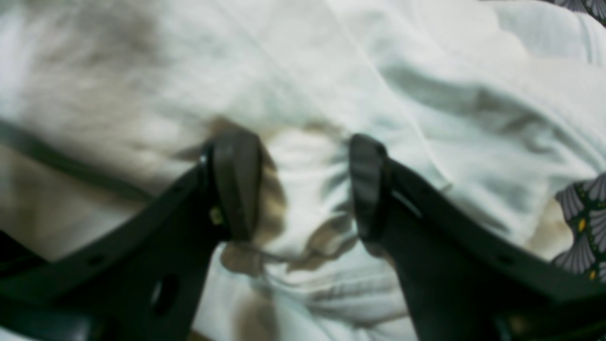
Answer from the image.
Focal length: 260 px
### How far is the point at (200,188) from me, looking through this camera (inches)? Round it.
Maybe 3 inches.

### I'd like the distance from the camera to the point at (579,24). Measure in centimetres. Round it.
11 centimetres, roughly.

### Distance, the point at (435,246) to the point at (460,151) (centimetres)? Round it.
Around 6 centimetres.

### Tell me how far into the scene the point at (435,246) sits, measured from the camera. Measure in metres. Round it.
Approximately 0.07 metres.

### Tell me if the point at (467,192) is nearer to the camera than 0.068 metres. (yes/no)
No

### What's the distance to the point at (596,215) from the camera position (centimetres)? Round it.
I'd estimate 12 centimetres.

